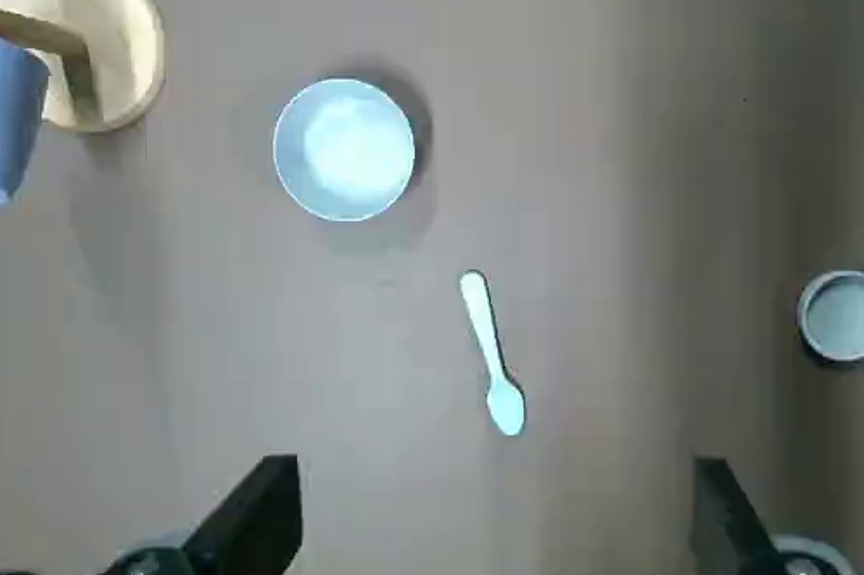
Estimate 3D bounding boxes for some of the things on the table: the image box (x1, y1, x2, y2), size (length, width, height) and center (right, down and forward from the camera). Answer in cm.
1. light blue bowl: [273, 79, 415, 221], [11.9, 11.6, 2.8], [-7.4, -12.2, 60.4] cm

